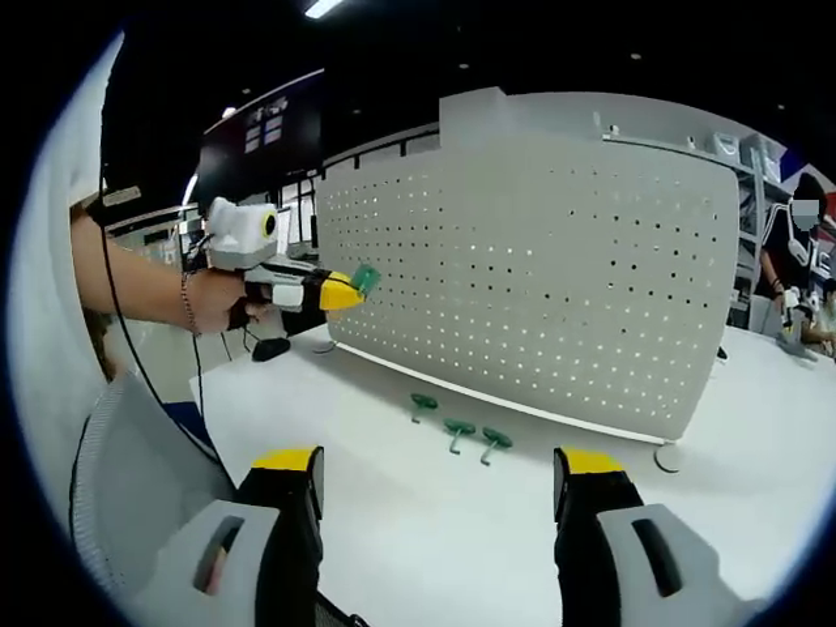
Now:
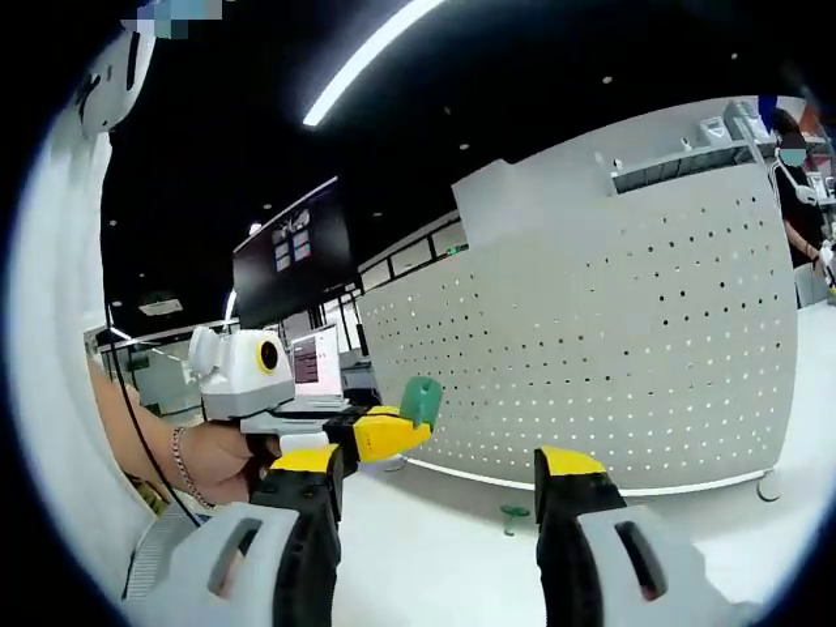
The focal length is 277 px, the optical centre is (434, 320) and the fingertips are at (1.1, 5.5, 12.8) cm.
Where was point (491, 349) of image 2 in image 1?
[443, 262]
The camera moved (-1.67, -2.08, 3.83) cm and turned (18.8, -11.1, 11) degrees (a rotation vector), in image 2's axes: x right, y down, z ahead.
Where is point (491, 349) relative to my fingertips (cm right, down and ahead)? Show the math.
Match in image 1: (443, 262)
Lens distortion: too large to triangulate
Depth by eye ≈ 37.1 cm
Right of the camera ≈ 7.8 cm
Down from the camera ≈ 3.9 cm
From the fingertips = (right, down, depth) − fingertips = (7.8, 3.9, 37.1) − (1.1, 5.5, 12.8) = (6.7, -1.6, 24.3) cm
Between the fingers? no
